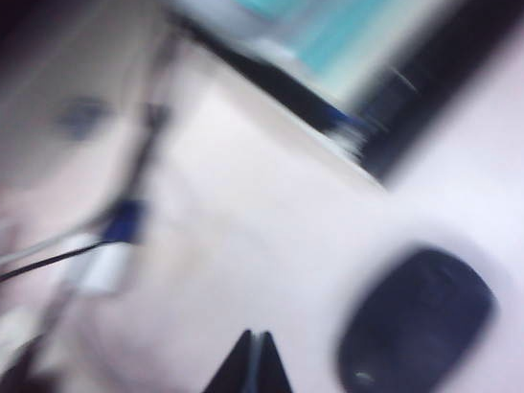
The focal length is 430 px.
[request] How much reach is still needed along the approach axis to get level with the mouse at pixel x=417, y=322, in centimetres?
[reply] roughly 9.4 centimetres
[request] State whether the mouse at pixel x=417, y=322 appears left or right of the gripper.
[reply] right
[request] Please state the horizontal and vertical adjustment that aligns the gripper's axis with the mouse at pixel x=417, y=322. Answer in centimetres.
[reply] 6.9 centimetres to the right / 10.2 centimetres down
